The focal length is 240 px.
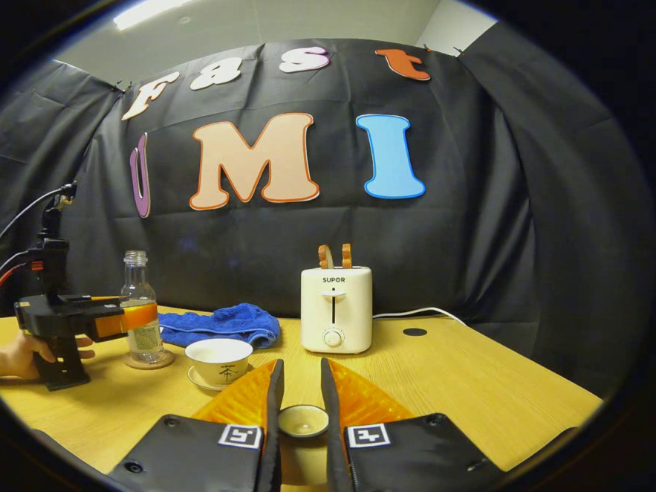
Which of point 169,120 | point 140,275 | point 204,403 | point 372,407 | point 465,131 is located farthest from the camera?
point 169,120

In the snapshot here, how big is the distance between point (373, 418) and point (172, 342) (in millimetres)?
464

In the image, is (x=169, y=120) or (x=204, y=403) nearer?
(x=204, y=403)

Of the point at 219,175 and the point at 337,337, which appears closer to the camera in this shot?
the point at 337,337

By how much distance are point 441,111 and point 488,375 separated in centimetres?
80.2

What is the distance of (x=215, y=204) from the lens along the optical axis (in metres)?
0.614

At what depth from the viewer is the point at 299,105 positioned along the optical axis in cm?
61.7

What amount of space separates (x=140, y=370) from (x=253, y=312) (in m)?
0.302

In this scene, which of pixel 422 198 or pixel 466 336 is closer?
pixel 466 336

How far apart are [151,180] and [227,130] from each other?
0.343 m

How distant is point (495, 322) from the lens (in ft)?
1.824

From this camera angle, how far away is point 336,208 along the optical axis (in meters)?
0.615

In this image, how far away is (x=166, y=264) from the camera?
65.0 centimetres

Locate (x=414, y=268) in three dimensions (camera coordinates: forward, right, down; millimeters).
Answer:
(596, 232, 65)

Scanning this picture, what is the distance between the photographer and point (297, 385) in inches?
10.72

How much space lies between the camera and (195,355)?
239 mm

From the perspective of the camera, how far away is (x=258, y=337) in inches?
15.27

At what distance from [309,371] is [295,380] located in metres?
0.037

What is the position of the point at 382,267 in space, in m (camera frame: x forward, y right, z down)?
(0.606, 0.143, 0.061)

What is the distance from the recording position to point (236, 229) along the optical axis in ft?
2.062

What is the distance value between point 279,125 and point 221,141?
0.185 m

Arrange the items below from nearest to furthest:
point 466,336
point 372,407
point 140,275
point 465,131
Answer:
point 372,407 < point 140,275 < point 466,336 < point 465,131

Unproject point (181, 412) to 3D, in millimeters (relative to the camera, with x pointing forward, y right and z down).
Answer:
(162, -161, 213)
